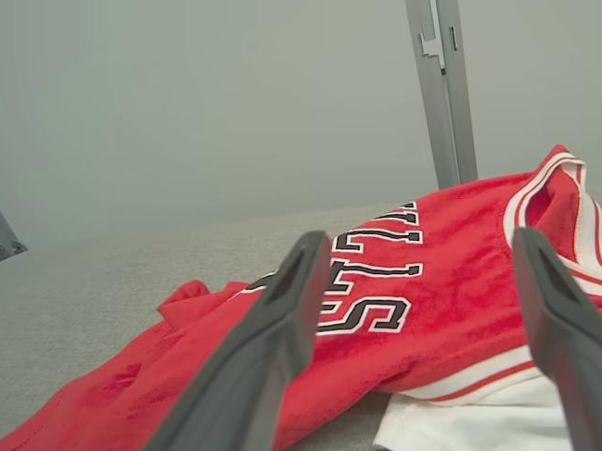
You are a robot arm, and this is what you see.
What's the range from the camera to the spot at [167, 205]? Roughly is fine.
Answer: 0.99 m
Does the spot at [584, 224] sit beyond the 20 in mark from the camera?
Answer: no
